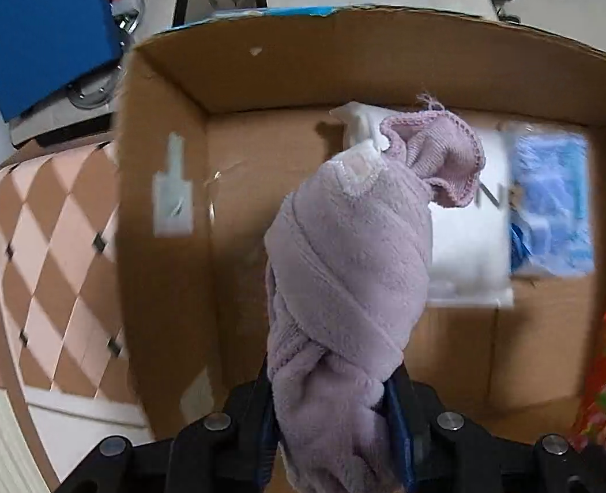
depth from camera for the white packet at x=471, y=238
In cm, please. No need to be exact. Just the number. 17
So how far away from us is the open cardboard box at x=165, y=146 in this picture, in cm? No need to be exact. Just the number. 16
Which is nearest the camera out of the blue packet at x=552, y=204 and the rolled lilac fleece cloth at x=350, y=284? rolled lilac fleece cloth
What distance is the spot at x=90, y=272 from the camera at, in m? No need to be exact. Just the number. 0.24
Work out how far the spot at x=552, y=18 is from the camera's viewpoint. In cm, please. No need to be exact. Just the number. 82
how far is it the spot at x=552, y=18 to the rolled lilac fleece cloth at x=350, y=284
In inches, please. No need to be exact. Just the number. 55
